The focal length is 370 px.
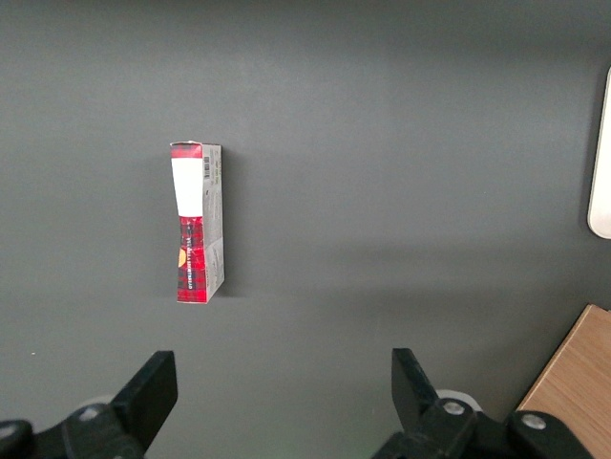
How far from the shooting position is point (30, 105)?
1.711 feet

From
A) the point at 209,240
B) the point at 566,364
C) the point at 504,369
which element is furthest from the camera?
the point at 504,369

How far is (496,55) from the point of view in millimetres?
509

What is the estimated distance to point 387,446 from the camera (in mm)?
82

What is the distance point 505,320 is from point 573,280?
0.393ft

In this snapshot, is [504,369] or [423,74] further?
[504,369]

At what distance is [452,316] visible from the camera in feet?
1.929

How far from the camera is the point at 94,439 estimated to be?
8.5 cm

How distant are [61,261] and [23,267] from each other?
0.061 m

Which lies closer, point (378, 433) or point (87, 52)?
point (87, 52)

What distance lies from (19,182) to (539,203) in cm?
77.4

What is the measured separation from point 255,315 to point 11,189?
40.6 centimetres

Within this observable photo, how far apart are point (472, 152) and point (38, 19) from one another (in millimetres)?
626

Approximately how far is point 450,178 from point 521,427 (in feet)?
1.629

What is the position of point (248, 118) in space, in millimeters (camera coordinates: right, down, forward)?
(-84, -165, 525)

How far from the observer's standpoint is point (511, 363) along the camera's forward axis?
60.7cm

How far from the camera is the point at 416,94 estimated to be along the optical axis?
0.518 meters

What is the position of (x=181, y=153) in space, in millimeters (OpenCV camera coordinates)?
(-153, -98, 447)

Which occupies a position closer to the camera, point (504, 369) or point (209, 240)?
point (209, 240)

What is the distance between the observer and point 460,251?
22.23 inches

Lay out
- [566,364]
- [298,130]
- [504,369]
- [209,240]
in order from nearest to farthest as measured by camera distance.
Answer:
[209,240]
[298,130]
[566,364]
[504,369]

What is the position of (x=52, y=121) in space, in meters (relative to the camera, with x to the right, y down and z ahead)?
(-0.365, -0.161, 0.525)

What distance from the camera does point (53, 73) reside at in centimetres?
51.3
